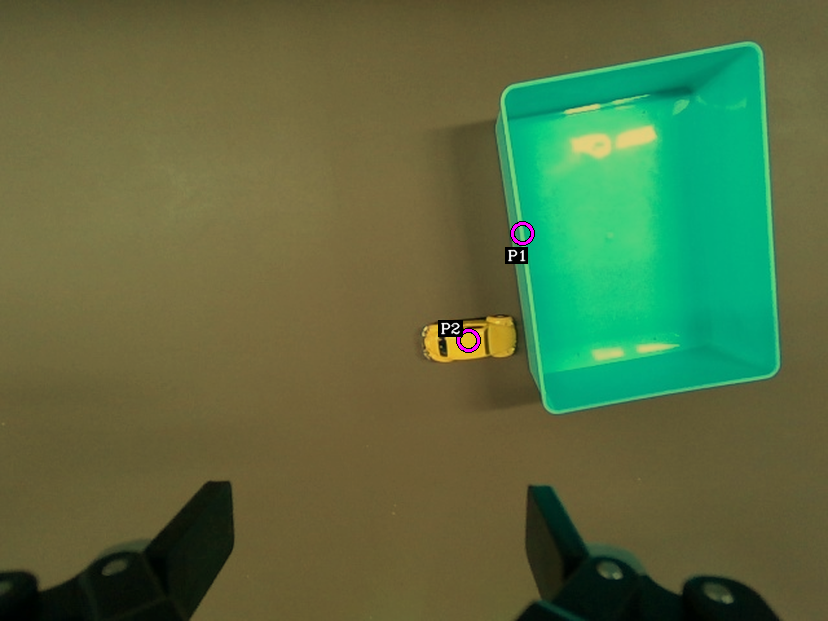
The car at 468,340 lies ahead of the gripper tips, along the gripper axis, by 41.0cm.
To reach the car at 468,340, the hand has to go right.
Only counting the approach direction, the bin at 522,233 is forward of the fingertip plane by 34.9cm.
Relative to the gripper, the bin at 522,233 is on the right.
